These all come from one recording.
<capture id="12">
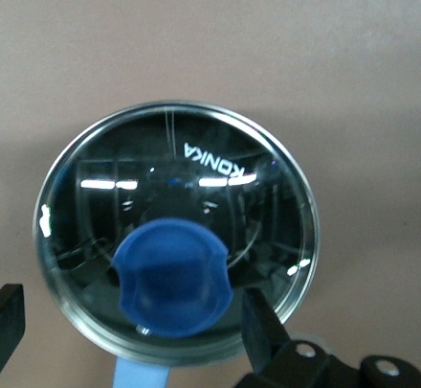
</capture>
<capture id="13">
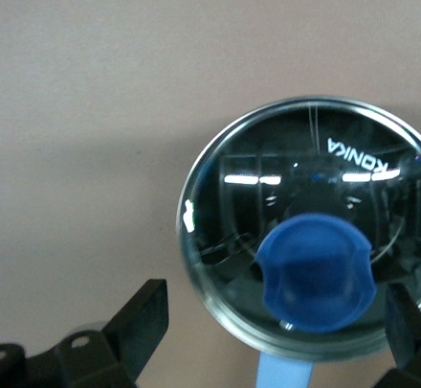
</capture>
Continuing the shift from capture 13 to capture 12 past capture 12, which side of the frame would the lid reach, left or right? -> Left
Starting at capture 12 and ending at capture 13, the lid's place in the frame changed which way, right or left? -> Right
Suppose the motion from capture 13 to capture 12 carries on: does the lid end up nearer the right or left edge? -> Left
